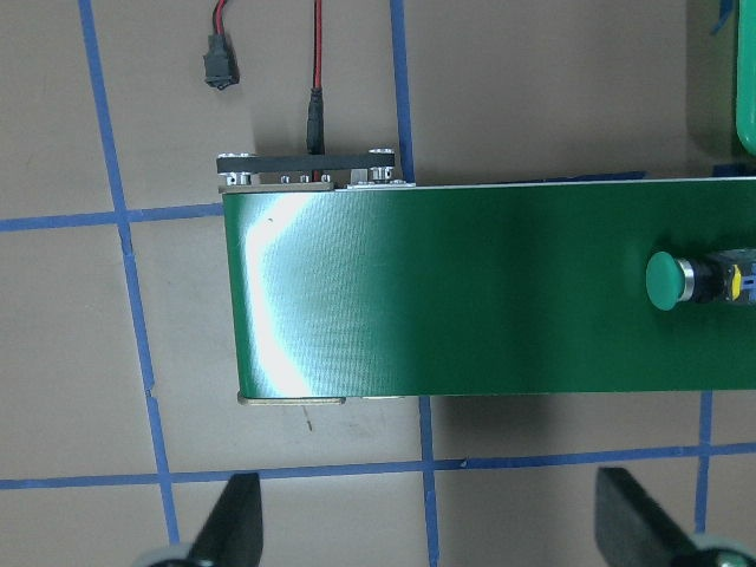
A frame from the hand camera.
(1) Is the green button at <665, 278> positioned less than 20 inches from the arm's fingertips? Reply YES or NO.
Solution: YES
